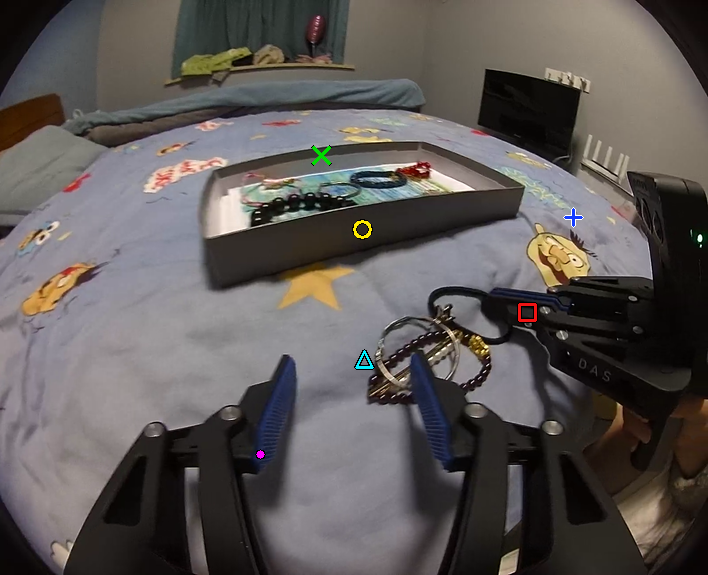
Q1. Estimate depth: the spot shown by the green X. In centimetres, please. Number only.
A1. 31.0

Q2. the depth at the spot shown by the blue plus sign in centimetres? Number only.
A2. 30.7

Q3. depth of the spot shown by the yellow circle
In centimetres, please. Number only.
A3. 17.7

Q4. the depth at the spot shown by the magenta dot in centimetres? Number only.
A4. 6.4

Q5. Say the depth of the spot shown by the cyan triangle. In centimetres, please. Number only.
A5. 14.1

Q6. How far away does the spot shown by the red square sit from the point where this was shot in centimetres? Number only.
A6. 14.5

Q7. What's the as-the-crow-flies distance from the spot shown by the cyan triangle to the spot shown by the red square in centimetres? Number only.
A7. 10.5

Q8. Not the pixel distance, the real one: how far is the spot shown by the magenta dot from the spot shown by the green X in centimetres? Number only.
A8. 32.9

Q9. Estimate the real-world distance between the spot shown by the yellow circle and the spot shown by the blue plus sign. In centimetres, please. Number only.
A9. 36.6

